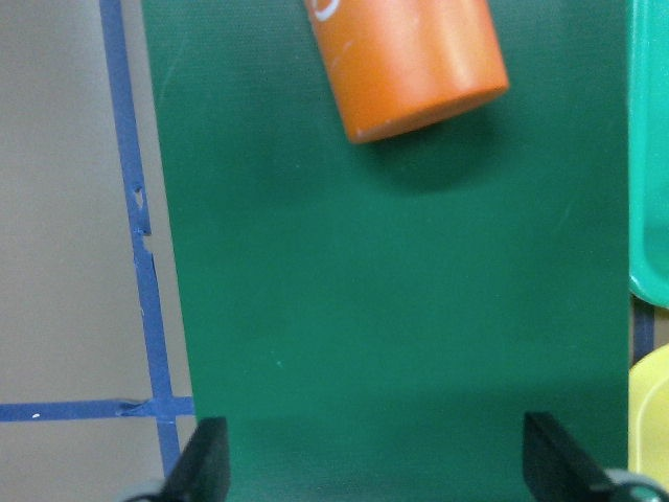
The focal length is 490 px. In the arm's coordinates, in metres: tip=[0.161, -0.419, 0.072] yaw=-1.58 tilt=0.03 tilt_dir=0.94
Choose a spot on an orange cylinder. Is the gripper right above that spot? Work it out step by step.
Orange cylinder: at (412, 63)
Spot straight below the gripper: (371, 413)
Gap right in the image ≈ 0.011 m
Gap up in the image ≈ 0.107 m
Image right, in the arm's axes = (cos(yaw), sin(yaw)) = (cos(-1.58), sin(-1.58)) = (-0.009, -1.000)
Image up, in the arm's axes = (-sin(yaw), cos(yaw)) = (1.000, -0.009)
Move = gap right × image right + gap up × image up = 0.011 × (-0.009, -1.000) + 0.107 × (1.000, -0.009) = (0.107, -0.012) m
Target = tip + move = (0.161, -0.419) + (0.107, -0.012) = (0.268, -0.431) m
Distance to move = √(0.107² + (-0.012)²) = 0.108 m
Lined up (within 0.02 m)? 0.108 ≥ 0.02, so no
